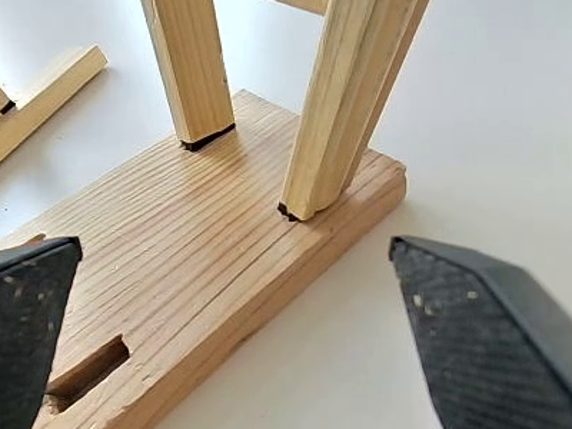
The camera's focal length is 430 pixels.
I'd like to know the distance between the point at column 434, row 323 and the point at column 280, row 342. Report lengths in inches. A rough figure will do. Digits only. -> 5
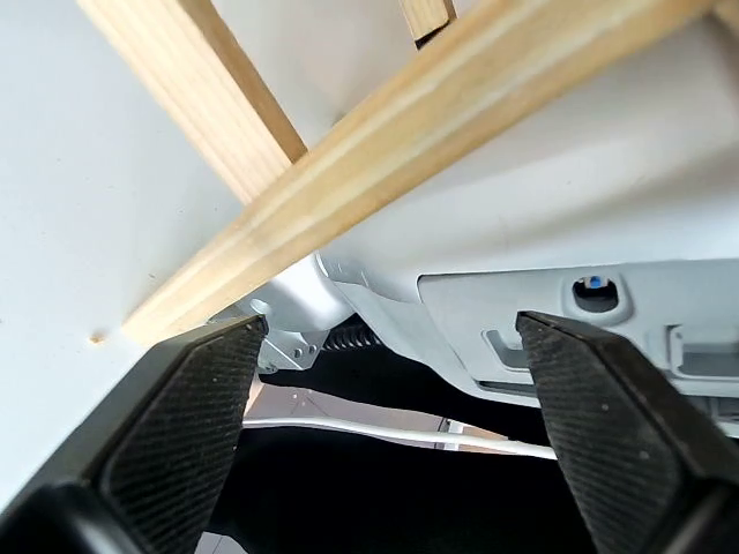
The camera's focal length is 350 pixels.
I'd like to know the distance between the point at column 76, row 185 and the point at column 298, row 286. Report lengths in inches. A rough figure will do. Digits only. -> 5
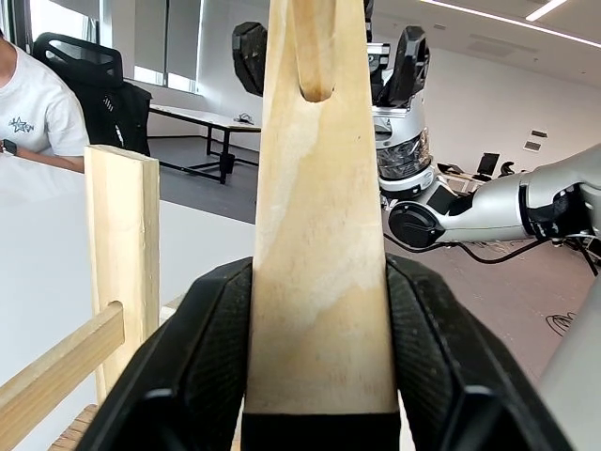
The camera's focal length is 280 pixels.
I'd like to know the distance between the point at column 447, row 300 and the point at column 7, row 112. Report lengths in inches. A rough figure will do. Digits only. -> 50
